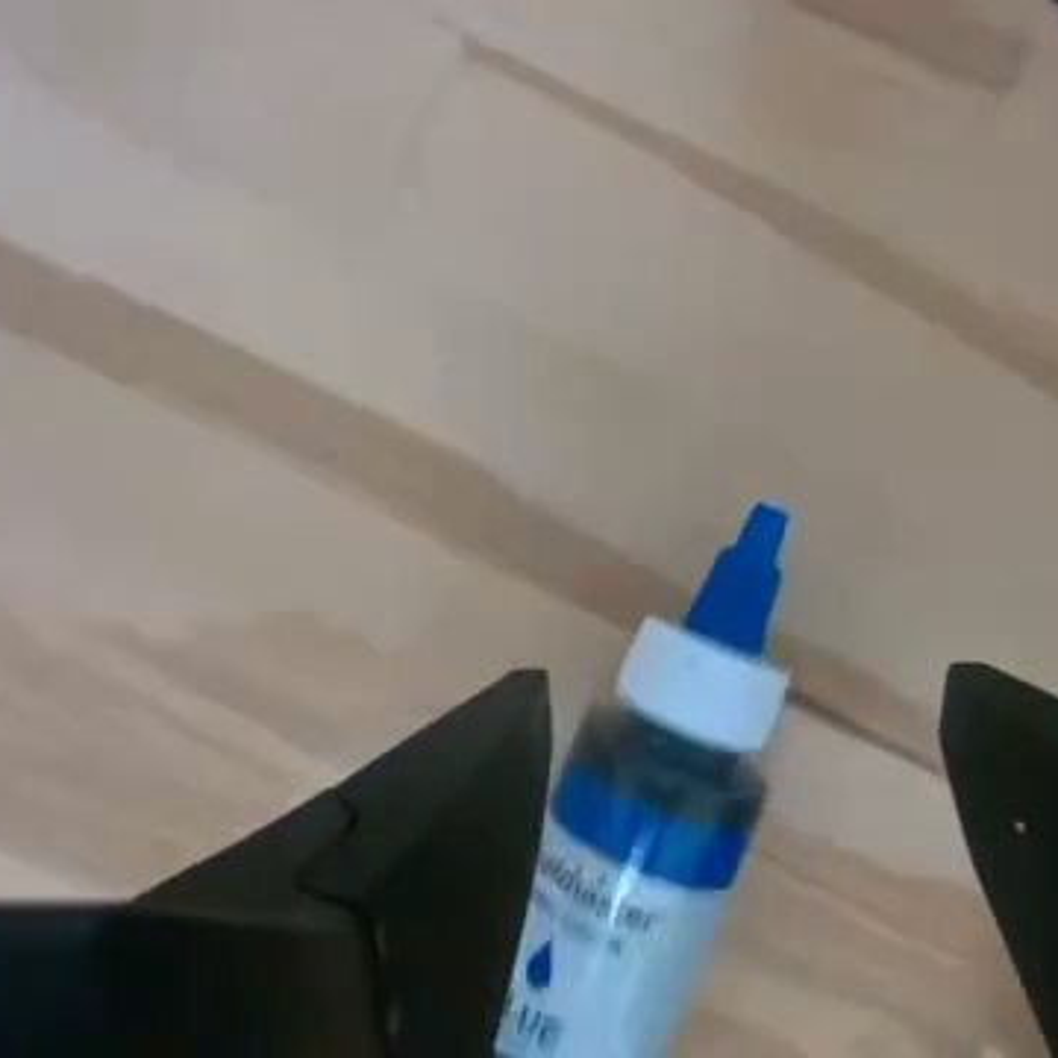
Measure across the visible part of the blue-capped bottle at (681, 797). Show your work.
Actual size ≈ 3.4 cm
Edges: (566, 756), (757, 824)
Size in the image = √((757 − 566)² + (824 − 756)²) = 203 px
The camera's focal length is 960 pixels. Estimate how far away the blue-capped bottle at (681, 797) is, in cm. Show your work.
Distance = focal length × actual size ÷ size in the image = 960 × 3.4 ÷ 203 = 16.1 cm
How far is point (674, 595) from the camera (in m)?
0.18
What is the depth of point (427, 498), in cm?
18.3
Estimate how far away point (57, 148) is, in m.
0.18
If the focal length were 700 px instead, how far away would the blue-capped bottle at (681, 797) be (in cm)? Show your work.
Distance = focal length × actual size ÷ size in the image = 700 × 3.4 ÷ 203 = 11.7 cm
